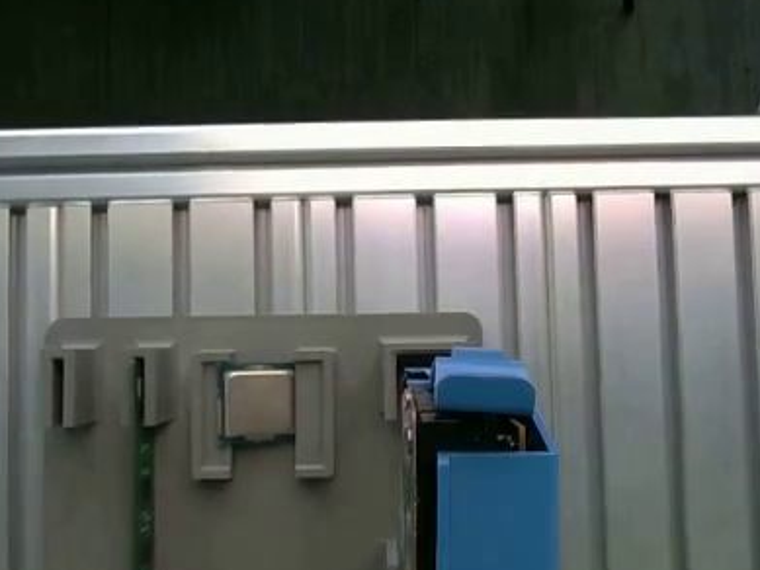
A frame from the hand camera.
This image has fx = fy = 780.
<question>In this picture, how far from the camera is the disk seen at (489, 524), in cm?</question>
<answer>That's 12.3 centimeters.</answer>
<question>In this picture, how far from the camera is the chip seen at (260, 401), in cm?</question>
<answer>That's 35.3 centimeters.</answer>
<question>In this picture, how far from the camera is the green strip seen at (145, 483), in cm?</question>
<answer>That's 34.5 centimeters.</answer>
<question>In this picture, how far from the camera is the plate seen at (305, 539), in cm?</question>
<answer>That's 35.8 centimeters.</answer>
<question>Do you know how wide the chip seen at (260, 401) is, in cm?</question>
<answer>About 3.1 centimeters across.</answer>
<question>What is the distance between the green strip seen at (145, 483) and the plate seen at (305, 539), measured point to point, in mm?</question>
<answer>About 77 millimeters, straight-line.</answer>
